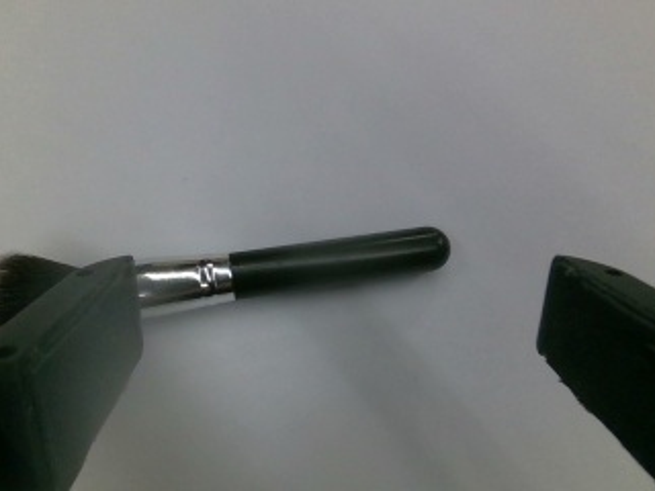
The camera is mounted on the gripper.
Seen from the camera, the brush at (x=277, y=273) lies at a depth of 15.2 cm.
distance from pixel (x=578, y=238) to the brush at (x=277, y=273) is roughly 12.2 cm
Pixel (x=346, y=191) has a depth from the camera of 17.9 cm.
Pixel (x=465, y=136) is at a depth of 19.2 cm.
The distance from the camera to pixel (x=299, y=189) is 17.7 cm.
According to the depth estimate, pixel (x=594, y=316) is 7.7 cm from the camera.
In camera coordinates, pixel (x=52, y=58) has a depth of 18.4 cm.
